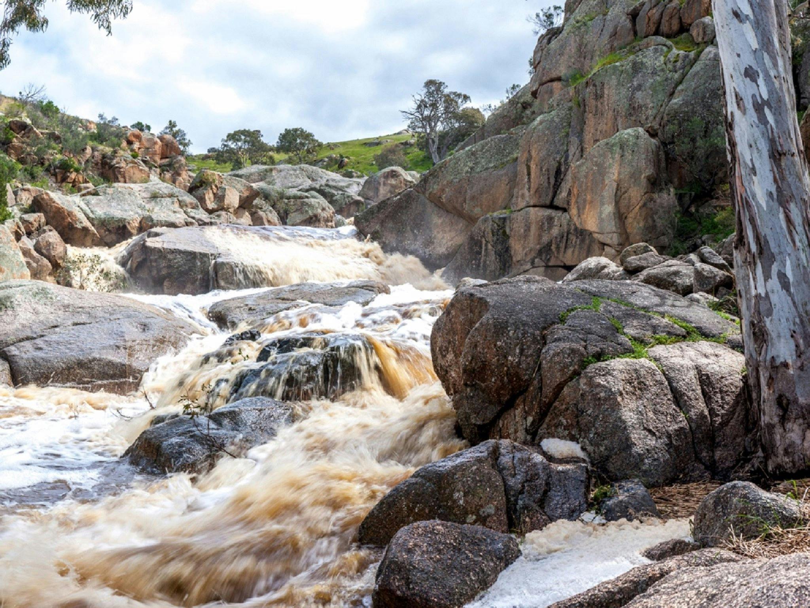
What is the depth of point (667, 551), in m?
3.404
